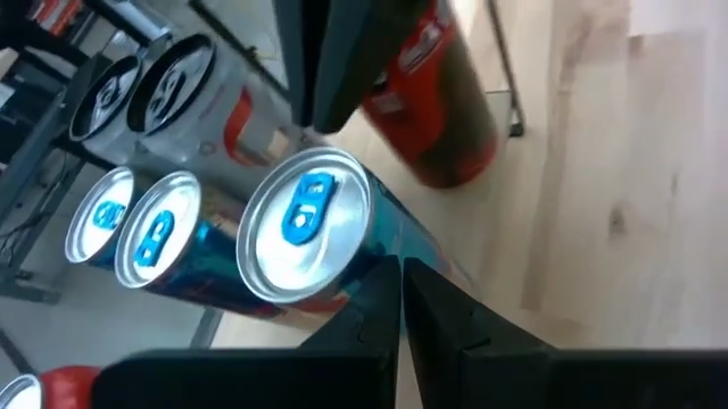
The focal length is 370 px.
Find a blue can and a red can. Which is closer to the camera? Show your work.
Blue can: at (327, 220), depth ≈ 10.9 cm
Red can: at (57, 390), depth ≈ 16.8 cm
Depths: 10.9 < 16.8
Closer to the camera: blue can
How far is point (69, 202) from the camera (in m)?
2.61
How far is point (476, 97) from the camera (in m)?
0.20
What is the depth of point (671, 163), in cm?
23.1
